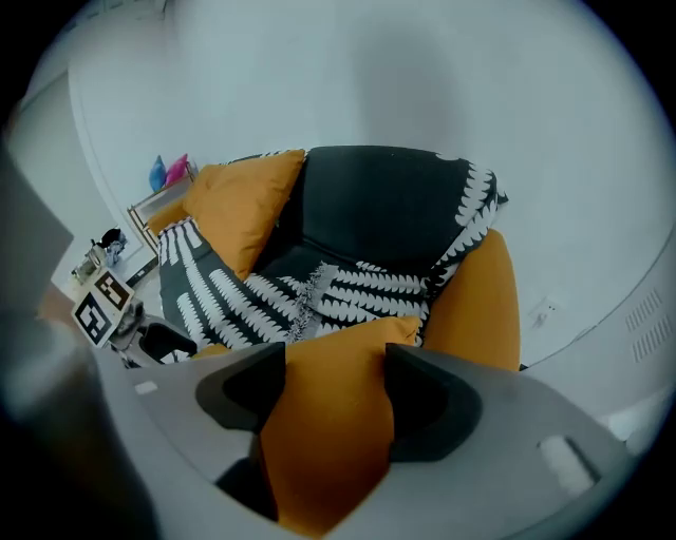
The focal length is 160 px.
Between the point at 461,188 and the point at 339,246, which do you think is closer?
the point at 461,188

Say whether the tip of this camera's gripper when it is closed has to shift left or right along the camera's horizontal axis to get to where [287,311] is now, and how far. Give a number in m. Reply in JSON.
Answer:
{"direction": "left", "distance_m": 0.102}

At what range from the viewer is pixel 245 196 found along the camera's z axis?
1.287 ft

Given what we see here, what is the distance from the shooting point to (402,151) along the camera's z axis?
0.284m

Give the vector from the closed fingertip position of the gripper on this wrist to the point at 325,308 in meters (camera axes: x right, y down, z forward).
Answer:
(-0.021, 0.033, 0.221)

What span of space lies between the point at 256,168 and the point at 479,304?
23.32 inches

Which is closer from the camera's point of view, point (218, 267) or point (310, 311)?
point (310, 311)

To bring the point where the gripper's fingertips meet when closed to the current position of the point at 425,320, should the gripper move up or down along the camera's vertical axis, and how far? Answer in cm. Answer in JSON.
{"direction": "down", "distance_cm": 5.7}

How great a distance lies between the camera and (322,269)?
0.421 meters

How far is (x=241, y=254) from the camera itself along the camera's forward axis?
0.379 meters

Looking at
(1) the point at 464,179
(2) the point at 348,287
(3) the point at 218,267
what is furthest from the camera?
(3) the point at 218,267

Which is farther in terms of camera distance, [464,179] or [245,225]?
[245,225]

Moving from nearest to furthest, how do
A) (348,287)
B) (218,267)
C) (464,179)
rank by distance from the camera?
(464,179), (348,287), (218,267)

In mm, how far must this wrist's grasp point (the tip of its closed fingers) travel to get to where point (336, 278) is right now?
287

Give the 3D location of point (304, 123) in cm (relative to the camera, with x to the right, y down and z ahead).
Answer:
(-10.8, -45.3, 39.6)

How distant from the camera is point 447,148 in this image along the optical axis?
24.3 centimetres

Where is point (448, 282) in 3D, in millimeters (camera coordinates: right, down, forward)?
(214, 28, 277)

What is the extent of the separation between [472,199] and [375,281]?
0.268 m

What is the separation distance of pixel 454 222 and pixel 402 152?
0.181 meters

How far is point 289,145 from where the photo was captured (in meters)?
0.483

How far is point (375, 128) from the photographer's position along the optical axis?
303 mm

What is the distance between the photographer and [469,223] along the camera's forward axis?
236mm

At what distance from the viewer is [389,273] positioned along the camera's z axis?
0.380m

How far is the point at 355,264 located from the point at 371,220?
122 mm

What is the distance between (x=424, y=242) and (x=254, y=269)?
439 mm

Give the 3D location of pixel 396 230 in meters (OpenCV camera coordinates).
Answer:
(0.128, -0.083, 0.339)

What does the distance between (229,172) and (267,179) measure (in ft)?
0.784
